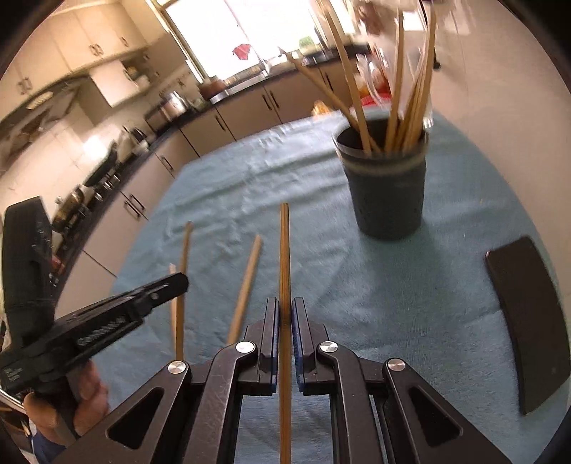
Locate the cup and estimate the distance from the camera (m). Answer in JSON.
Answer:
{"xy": [387, 185], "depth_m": 0.149}

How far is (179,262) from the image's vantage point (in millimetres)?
314

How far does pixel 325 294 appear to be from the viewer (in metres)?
0.195

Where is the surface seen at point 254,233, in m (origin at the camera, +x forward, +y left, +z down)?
(0.283, 0.035, -0.017)

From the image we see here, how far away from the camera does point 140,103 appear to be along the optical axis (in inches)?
58.77

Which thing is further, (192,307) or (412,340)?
(192,307)

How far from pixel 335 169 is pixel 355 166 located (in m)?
0.162

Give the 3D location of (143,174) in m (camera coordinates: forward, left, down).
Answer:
(1.076, 0.827, -0.433)

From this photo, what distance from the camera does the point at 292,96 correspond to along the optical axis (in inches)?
45.18

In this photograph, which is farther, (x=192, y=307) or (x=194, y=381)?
(x=192, y=307)

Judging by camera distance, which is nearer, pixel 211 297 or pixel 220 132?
pixel 211 297

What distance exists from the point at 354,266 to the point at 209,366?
164mm

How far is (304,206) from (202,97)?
6.547 feet

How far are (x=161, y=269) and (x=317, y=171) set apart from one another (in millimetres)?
294

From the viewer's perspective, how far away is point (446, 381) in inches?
4.12

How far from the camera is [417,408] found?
47 mm

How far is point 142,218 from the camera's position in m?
1.060

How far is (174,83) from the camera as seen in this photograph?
57.66 inches
